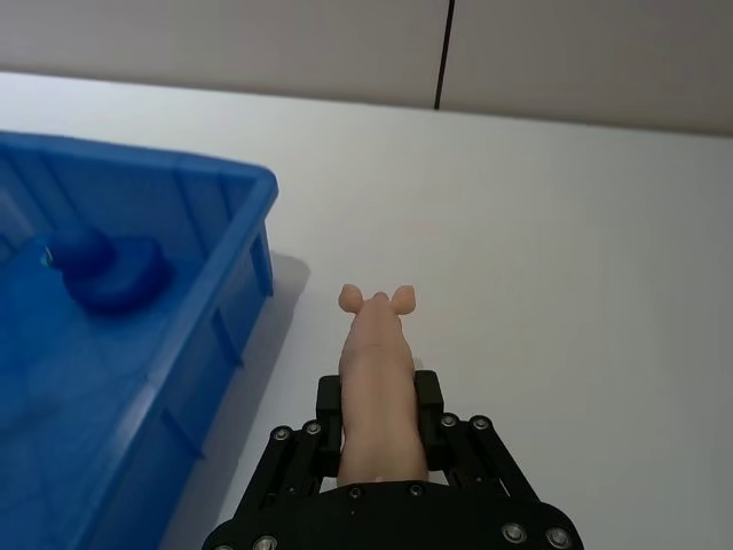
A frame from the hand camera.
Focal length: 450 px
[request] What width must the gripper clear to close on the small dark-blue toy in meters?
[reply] 0.039 m
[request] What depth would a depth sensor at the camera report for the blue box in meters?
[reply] 0.214 m
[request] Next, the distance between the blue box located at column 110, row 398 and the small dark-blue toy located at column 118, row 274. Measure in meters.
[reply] 0.063 m
